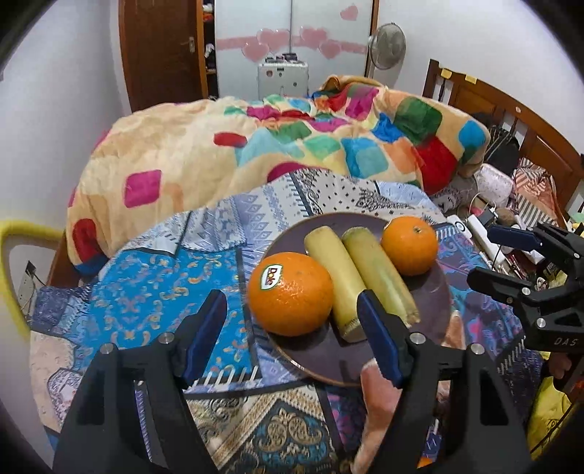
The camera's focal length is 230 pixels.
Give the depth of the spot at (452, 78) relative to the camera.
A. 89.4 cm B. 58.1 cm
A. 89.4 cm
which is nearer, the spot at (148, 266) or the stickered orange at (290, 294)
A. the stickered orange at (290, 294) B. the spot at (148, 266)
A. the stickered orange at (290, 294)
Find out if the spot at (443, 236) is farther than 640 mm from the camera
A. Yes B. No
B. No
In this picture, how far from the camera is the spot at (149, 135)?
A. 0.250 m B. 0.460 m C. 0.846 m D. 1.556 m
B. 0.460 m
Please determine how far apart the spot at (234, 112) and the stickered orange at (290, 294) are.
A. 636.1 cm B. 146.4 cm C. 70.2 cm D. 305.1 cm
C. 70.2 cm
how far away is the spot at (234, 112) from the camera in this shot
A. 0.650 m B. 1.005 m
A. 0.650 m
